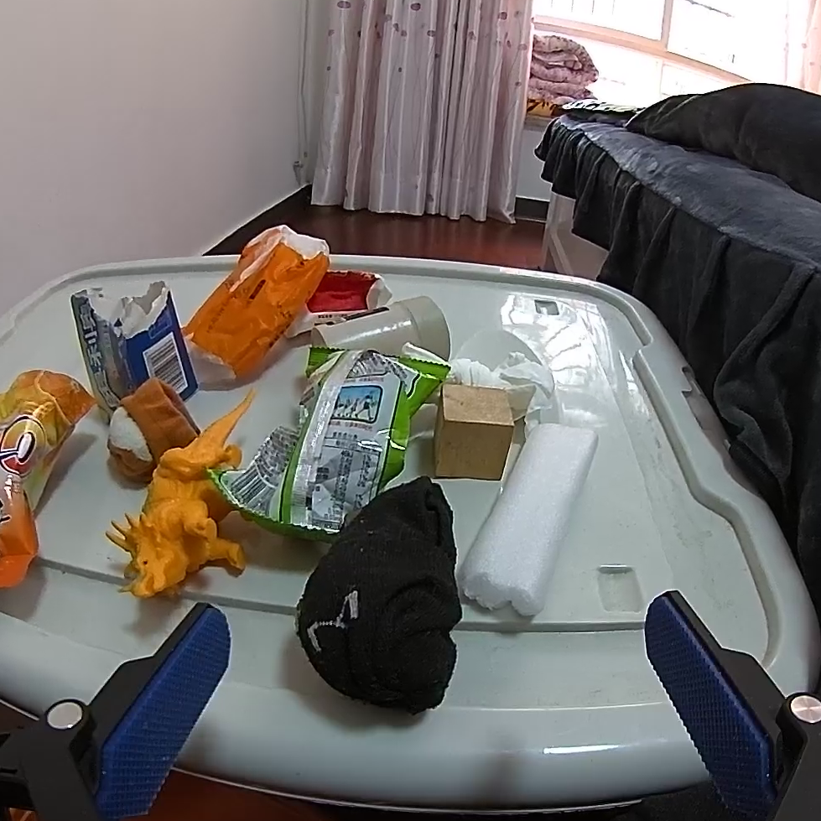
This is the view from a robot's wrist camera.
When the orange wrapper at 281,267 and the balled black sock at 379,608 are compared by camera distance, the farther is the orange wrapper.
The span of the balled black sock at 379,608 from edge to edge is 1.8 inches.
The width of the white foam block at 509,563 is 1.3 inches.
